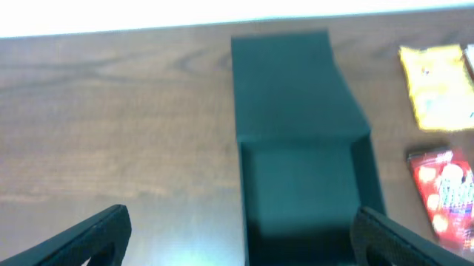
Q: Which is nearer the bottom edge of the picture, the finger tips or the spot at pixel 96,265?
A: the spot at pixel 96,265
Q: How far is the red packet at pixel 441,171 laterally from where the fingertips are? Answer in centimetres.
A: 31.3 centimetres to the right
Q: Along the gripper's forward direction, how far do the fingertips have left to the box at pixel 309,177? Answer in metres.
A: approx. 0.268 metres
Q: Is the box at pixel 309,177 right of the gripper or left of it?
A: right
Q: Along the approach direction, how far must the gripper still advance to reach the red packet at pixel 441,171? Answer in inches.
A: approx. 9.2 inches
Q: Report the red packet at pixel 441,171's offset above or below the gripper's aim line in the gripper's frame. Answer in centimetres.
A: 14.2 centimetres down
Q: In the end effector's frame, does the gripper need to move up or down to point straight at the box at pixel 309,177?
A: down
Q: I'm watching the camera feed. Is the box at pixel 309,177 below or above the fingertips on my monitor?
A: above
